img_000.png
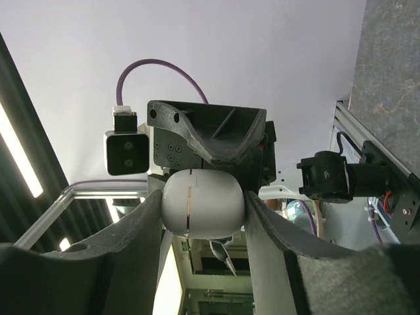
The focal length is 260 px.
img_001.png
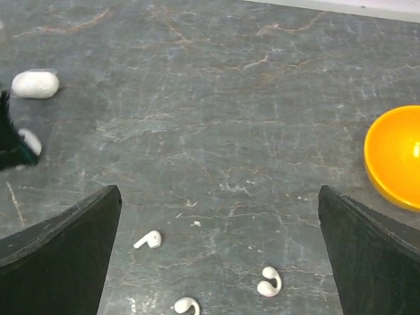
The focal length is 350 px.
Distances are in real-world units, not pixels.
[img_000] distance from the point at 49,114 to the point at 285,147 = 76.6 cm
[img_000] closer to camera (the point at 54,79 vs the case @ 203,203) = the case @ 203,203
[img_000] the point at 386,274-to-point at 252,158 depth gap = 17.2 cm
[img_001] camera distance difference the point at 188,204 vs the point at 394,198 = 8.8 cm
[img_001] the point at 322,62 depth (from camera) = 46.0 cm
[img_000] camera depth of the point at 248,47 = 67.4 cm
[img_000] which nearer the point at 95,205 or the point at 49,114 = the point at 49,114
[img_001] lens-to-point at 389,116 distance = 35.0 cm
